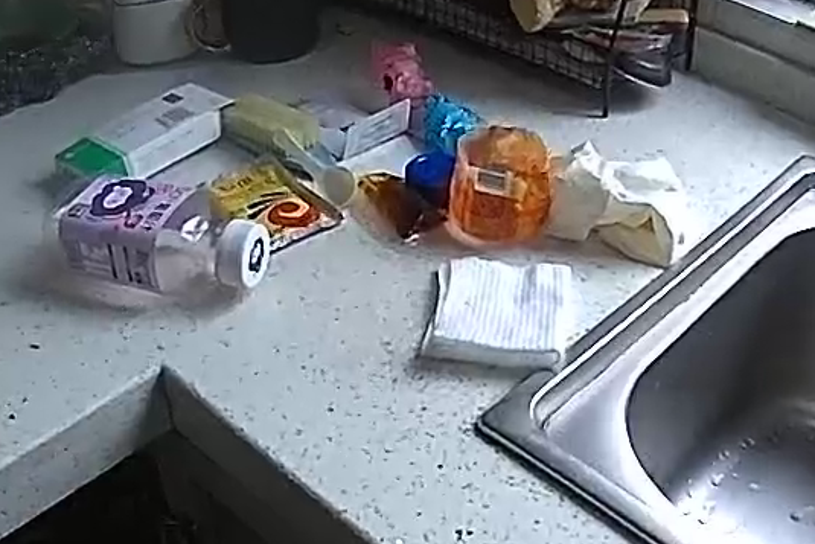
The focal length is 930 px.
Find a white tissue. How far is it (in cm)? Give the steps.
Location: (503, 313)
Opposite edges: (434, 308), (574, 319)
Span in the image = sqrt((574 - 434)^2 + (319 - 308)^2) = 140 px
Physical span: about 7.8 cm
Depth = focal length * physical span / span in the image = 930 * 7.8 / 140 = 51.8 cm
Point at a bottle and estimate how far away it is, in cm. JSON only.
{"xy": [131, 238], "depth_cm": 51.5}
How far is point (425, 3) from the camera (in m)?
0.775
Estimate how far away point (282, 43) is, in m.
0.762
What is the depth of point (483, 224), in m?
0.558
